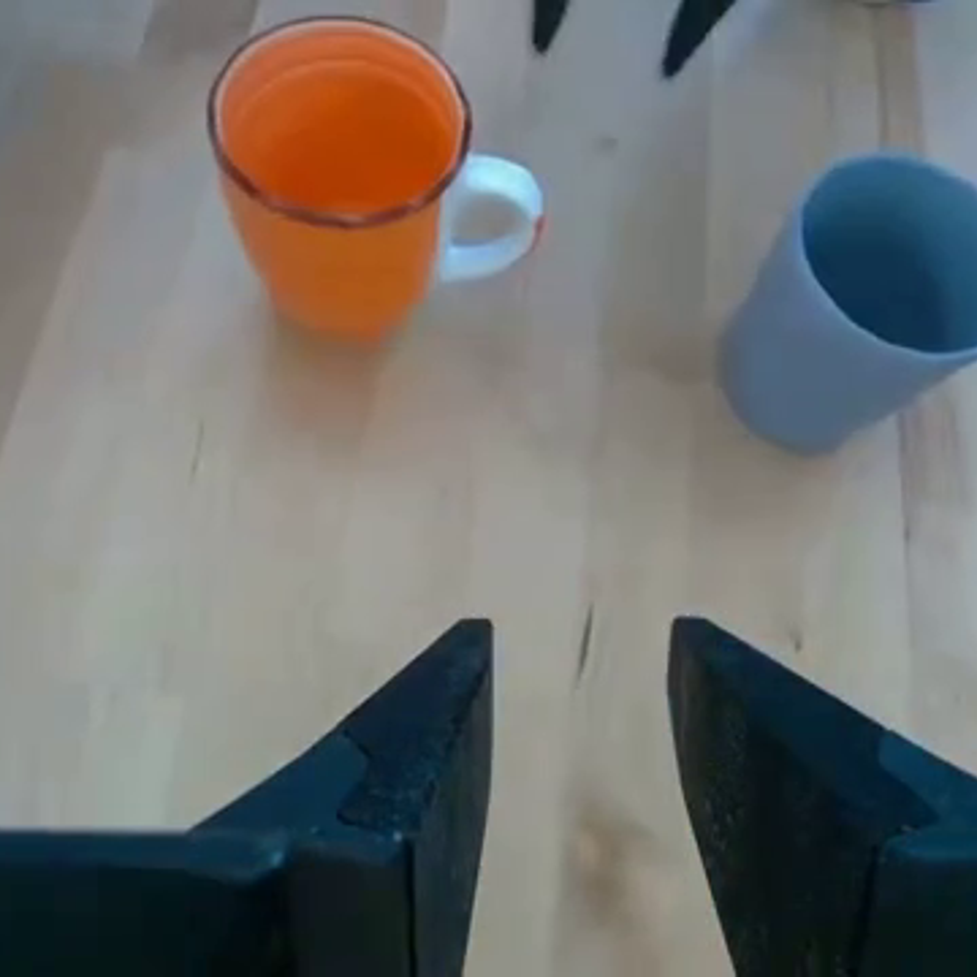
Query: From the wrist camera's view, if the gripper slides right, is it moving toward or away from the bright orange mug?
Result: away from
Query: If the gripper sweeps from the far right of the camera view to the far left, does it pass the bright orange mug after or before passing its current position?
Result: after
